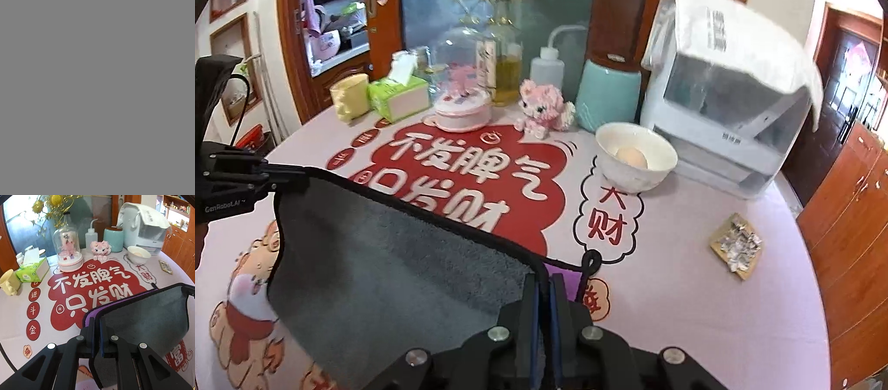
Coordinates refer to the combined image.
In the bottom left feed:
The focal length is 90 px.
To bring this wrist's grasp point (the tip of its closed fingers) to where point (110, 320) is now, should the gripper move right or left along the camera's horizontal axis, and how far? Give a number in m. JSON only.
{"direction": "right", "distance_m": 0.025}

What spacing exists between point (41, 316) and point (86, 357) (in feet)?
0.756

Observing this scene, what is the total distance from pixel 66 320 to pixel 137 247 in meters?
0.439

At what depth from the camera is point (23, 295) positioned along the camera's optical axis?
277 millimetres

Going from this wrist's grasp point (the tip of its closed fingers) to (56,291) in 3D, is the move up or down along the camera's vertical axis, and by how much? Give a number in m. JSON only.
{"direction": "up", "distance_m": 0.046}

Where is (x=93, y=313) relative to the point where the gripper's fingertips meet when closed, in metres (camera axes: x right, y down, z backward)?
(-0.005, 0.013, -0.106)

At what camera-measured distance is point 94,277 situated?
0.331 metres

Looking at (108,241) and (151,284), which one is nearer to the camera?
(151,284)

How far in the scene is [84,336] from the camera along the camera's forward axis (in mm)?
82

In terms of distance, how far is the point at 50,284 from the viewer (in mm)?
312

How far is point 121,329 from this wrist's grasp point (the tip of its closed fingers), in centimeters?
5.0

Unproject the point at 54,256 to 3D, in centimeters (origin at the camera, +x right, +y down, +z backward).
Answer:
(-23.7, -20.4, -44.8)

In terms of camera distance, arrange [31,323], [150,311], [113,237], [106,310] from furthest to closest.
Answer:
[113,237]
[31,323]
[150,311]
[106,310]

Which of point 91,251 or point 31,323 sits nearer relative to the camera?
point 31,323

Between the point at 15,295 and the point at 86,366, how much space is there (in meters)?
0.378

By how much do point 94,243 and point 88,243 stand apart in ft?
0.209

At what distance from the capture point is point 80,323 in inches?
8.83

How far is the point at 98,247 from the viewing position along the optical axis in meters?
0.364

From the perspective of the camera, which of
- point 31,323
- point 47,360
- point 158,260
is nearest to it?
point 47,360

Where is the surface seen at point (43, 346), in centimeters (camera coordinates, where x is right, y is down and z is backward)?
(-13.9, 13.8, -17.7)

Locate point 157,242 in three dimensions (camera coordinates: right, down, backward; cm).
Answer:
(33.9, -28.7, -38.6)

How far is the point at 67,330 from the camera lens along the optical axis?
0.692 ft

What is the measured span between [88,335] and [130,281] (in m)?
0.288

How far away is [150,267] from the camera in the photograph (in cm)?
39.3

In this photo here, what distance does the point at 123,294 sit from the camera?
285 mm

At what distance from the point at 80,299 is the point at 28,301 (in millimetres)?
196

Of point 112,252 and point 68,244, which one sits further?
point 112,252
